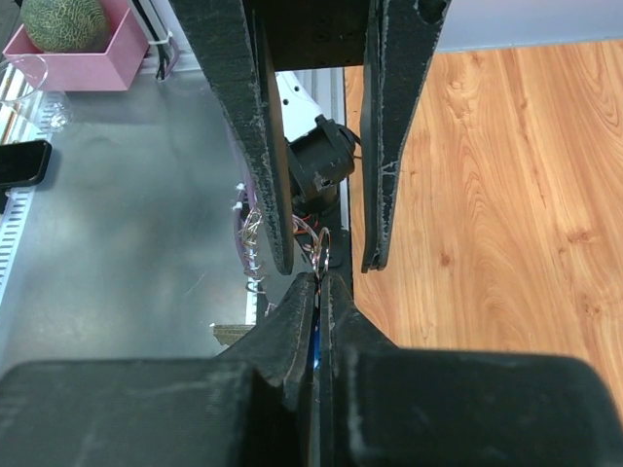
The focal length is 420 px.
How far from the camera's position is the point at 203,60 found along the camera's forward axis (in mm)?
103

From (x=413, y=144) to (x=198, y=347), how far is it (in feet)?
1.29

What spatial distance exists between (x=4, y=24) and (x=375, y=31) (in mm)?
2702

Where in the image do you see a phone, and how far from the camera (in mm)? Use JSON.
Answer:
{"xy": [1, 163], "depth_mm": 636}

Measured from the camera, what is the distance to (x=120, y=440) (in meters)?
0.03

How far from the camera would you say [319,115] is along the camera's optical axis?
431 mm

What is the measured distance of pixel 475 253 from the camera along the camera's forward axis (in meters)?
0.52

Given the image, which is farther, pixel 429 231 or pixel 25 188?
pixel 25 188

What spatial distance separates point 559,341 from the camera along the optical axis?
1.528ft

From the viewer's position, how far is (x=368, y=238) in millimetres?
135

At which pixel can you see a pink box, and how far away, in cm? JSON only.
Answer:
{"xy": [89, 73], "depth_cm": 64.8}

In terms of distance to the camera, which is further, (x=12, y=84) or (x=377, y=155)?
(x=12, y=84)

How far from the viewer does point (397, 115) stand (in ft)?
0.36

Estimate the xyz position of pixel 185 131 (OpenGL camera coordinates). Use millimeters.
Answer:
(-193, 156, -641)

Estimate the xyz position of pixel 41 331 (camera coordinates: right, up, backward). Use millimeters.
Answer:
(-347, -126, -537)

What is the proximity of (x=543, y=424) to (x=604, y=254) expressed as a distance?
22.74 inches

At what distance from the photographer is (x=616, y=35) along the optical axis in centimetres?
65.9

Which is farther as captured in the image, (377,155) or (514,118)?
(514,118)

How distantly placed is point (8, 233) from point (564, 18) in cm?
89.9
